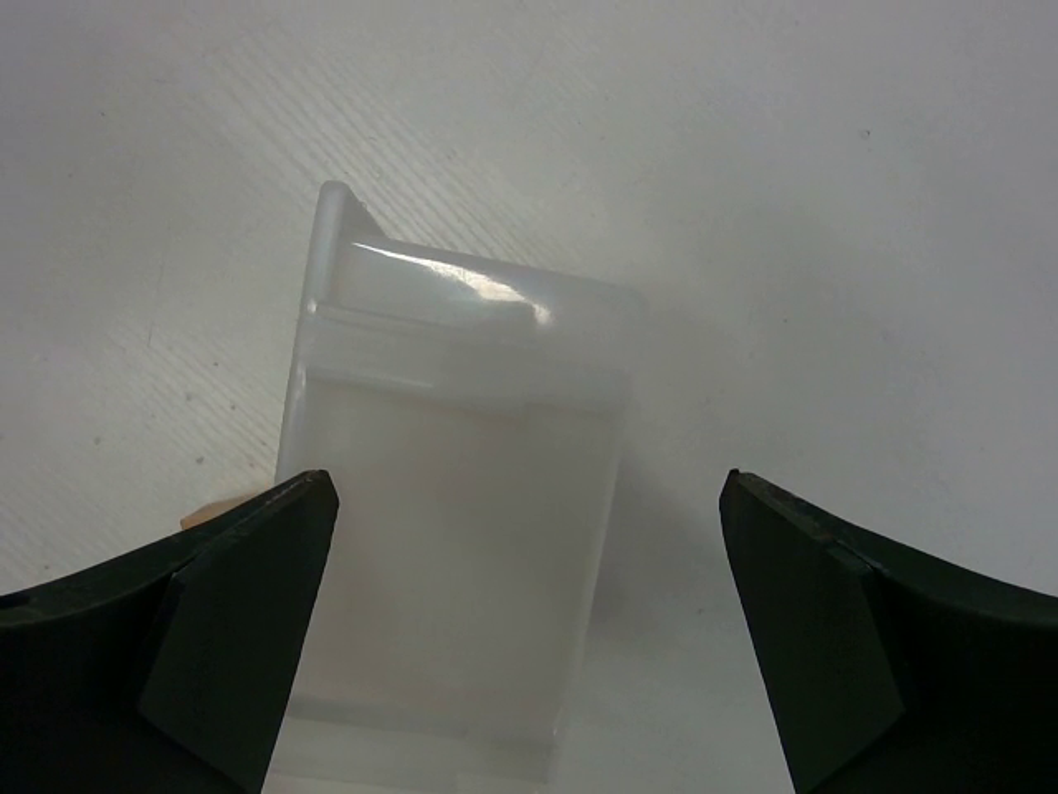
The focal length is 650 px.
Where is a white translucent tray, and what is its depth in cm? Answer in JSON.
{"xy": [457, 396], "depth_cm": 26.0}
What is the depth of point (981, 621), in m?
0.062
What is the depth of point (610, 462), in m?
0.269
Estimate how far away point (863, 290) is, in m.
0.273
